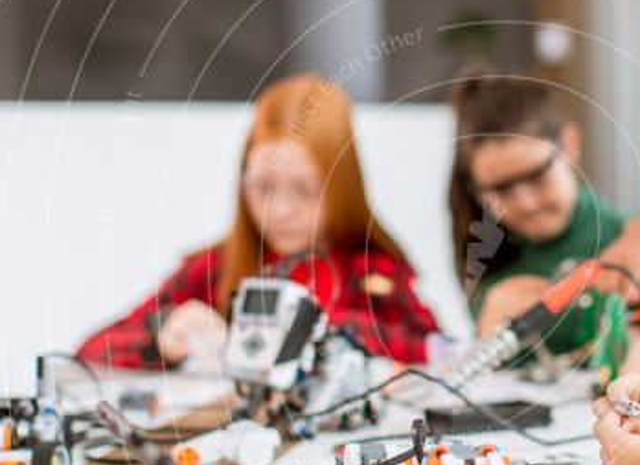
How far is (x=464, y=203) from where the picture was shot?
5.81 ft

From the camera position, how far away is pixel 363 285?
5.56ft

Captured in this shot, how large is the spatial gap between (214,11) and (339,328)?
2.30 m

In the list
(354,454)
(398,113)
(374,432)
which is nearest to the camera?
(354,454)

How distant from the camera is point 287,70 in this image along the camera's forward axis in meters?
3.01

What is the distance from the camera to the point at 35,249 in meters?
2.60

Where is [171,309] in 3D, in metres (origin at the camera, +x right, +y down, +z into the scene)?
(-0.20, 0.11, 1.69)

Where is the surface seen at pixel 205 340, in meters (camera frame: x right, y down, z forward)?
(-0.15, 0.14, 1.57)

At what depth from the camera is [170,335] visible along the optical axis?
1.59 metres

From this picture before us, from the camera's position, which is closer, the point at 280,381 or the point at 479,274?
the point at 280,381

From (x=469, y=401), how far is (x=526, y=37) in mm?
2835

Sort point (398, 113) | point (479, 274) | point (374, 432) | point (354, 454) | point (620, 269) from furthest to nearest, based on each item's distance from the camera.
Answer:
1. point (398, 113)
2. point (479, 274)
3. point (620, 269)
4. point (374, 432)
5. point (354, 454)

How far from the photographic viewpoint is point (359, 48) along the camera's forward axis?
2.86 metres

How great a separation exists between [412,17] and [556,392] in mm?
2764

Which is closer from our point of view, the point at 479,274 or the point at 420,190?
the point at 479,274

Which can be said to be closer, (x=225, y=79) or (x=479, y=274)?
(x=479, y=274)

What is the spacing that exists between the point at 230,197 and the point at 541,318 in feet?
5.21

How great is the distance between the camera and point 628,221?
166 cm

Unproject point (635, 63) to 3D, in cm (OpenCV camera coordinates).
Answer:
(100, -54, 375)

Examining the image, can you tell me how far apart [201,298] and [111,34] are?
5.98 feet

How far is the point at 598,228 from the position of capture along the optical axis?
5.49 feet

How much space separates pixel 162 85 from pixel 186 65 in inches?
4.0

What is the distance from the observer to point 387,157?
304cm
